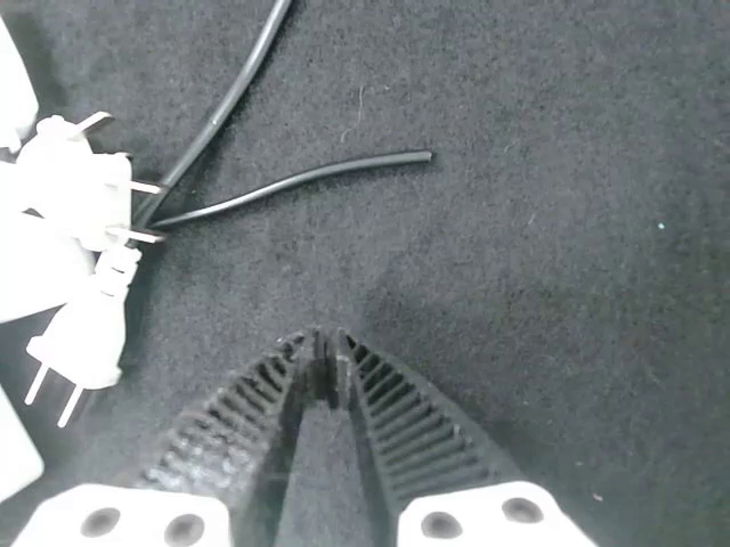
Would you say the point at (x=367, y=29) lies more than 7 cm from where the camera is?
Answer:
yes
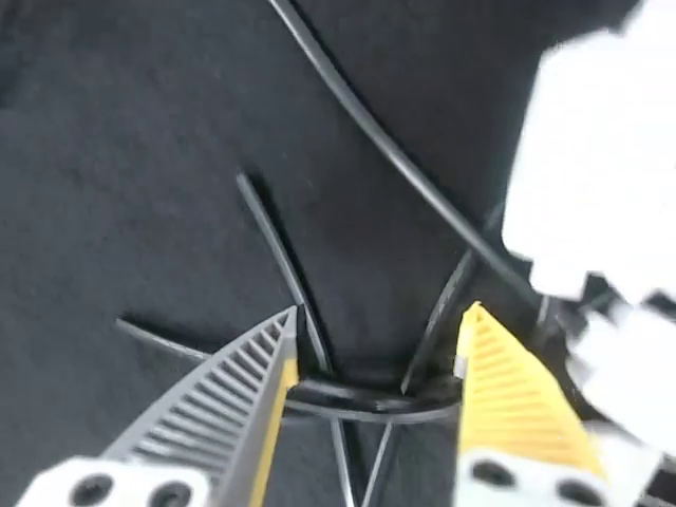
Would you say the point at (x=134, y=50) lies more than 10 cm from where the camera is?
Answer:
yes
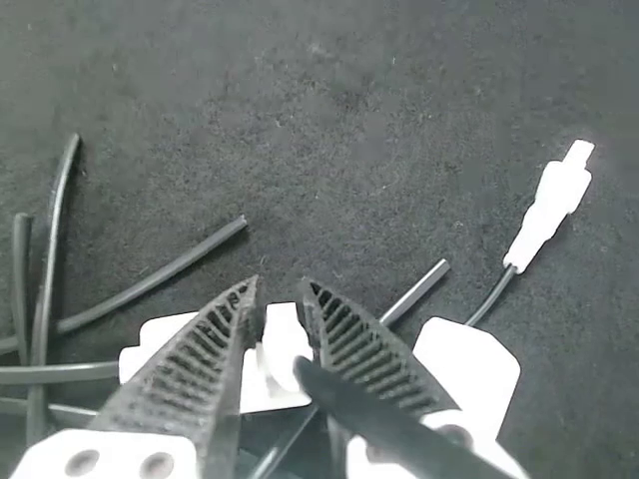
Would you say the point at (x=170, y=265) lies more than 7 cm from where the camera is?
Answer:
yes
